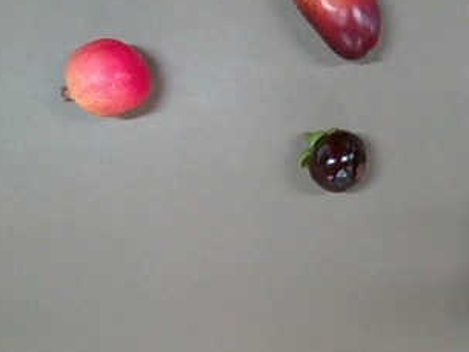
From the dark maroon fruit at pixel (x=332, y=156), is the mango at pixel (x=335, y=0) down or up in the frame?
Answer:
up
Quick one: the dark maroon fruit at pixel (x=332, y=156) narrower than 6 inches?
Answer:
yes
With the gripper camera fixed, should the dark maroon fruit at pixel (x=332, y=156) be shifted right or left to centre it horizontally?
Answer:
left
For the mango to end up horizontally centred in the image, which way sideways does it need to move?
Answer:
left
